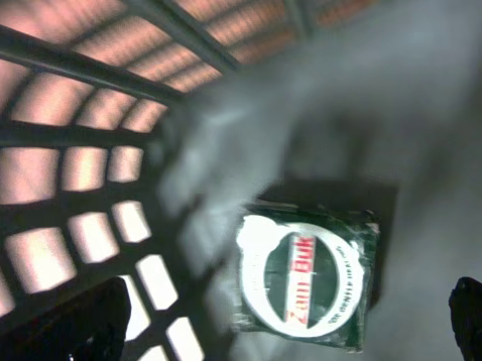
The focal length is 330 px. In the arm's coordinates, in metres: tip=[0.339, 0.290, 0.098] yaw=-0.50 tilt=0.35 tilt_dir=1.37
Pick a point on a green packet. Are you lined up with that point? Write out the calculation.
Green packet: at (308, 247)
Going straight down, the gripper lands at: (297, 241)
Gap right in the picture ≈ 0.005 m
Gap up in the picture ≈ -0.003 m
Picture right, in the arm's axes = (cos(yaw), sin(yaw)) = (cos(-0.50), sin(-0.50)) = (0.878, -0.479)
Picture up, in the arm's axes = (-sin(yaw), cos(yaw)) = (0.479, 0.878)
Move = gap right × picture right + gap up × picture up = 0.005 × (0.878, -0.479) + (-0.003) × (0.479, 0.878) = (0.003, -0.005) m
Goal = tip + move = (0.339, 0.290) + (0.003, -0.005) = (0.342, 0.285) m
Distance to move = √(0.003² + (-0.005)²) = 0.006 m
Lined up (within 0.02 m)? 0.006 < 0.02, so yes
